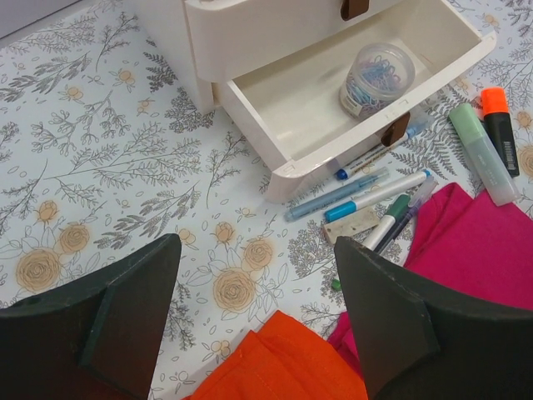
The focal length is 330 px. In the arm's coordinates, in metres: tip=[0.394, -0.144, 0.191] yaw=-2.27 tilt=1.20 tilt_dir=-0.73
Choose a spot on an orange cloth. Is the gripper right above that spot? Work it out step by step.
Orange cloth: at (281, 362)
Where the gripper would land: (245, 278)
Gap right in the image ≈ 0.030 m
Gap up in the image ≈ -0.070 m
Image right, in the arm's axes = (cos(yaw), sin(yaw)) = (cos(-2.27), sin(-2.27)) = (-0.644, -0.765)
Image up, in the arm's axes = (-sin(yaw), cos(yaw)) = (0.765, -0.644)
Move = gap right × image right + gap up × image up = 0.030 × (-0.644, -0.765) + (-0.070) × (0.765, -0.644) = (-0.073, 0.022) m
Target = tip + move = (0.394, -0.144) + (-0.073, 0.022) = (0.321, -0.122) m
Distance to move = √((-0.073)² + 0.022²) = 0.076 m
Lined up (within 0.02 m)? 0.076 ≥ 0.02, so no
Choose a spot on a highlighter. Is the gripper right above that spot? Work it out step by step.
Highlighter: at (500, 187)
Where the gripper would land: (245, 278)
Gap right in the image ≈ 0.257 m
Gap up in the image ≈ 0.088 m
Image right, in the arm's axes = (cos(yaw), sin(yaw)) = (cos(-2.27), sin(-2.27)) = (-0.644, -0.765)
Image up, in the arm's axes = (-sin(yaw), cos(yaw)) = (0.765, -0.644)
Move = gap right × image right + gap up × image up = 0.257 × (-0.644, -0.765) + 0.088 × (0.765, -0.644) = (-0.098, -0.253) m
Target = tip + move = (0.394, -0.144) + (-0.098, -0.253) = (0.296, -0.397) m
Distance to move = √((-0.098)² + (-0.253)²) = 0.271 m
Lined up (within 0.02 m)? 0.271 ≥ 0.02, so no
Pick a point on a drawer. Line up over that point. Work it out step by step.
Drawer: at (284, 106)
Where the gripper would land: (245, 278)
Gap right in the image ≈ 0.041 m
Gap up in the image ≈ 0.186 m
Image right, in the arm's axes = (cos(yaw), sin(yaw)) = (cos(-2.27), sin(-2.27)) = (-0.644, -0.765)
Image up, in the arm's axes = (-sin(yaw), cos(yaw)) = (0.765, -0.644)
Move = gap right × image right + gap up × image up = 0.041 × (-0.644, -0.765) + 0.186 × (0.765, -0.644) = (0.116, -0.151) m
Target = tip + move = (0.394, -0.144) + (0.116, -0.151) = (0.510, -0.295) m
Distance to move = √(0.116² + (-0.151)²) = 0.190 m
Lined up before moving (within 0.02 m)? 0.190 ≥ 0.02, so no
